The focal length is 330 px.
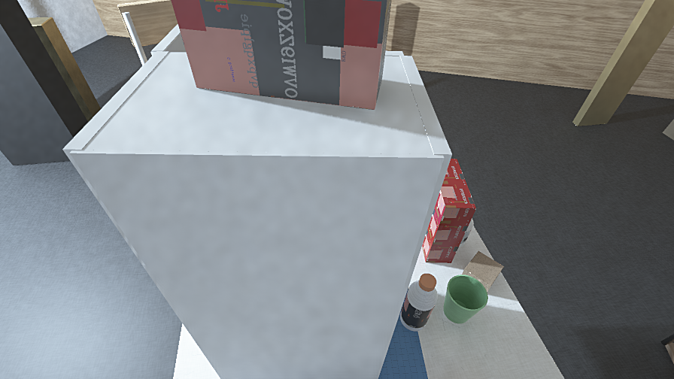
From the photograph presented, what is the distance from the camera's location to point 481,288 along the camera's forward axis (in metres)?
0.68

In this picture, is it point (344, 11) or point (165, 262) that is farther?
point (165, 262)

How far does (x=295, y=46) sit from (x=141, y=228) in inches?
7.81

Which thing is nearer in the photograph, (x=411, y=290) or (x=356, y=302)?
(x=356, y=302)

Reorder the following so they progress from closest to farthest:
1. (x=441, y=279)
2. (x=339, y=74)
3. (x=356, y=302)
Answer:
(x=339, y=74)
(x=356, y=302)
(x=441, y=279)

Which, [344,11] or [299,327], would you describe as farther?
[299,327]

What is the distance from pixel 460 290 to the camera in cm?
71.7

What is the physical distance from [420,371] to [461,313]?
0.13 metres

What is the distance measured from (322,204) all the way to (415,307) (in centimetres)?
45.0

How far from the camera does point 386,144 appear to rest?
0.24 m

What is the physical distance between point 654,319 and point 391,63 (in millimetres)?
1731

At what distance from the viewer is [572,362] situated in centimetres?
123.4

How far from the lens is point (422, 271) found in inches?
31.20

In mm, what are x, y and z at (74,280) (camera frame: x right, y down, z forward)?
(-1125, 392, 1431)

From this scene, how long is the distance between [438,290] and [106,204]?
0.68 meters

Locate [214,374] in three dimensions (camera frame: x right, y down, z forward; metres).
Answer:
(-0.228, 0.346, 0.623)

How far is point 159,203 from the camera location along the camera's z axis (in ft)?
0.86

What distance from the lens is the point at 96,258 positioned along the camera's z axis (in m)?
1.51

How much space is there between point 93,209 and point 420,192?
1.98m

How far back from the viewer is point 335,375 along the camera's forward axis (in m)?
0.55

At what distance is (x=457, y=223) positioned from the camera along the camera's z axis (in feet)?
2.32

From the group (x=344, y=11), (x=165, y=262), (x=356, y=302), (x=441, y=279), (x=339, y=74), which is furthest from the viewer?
(x=441, y=279)

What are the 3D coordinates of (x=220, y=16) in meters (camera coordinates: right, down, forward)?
(-0.087, -0.129, 0.248)
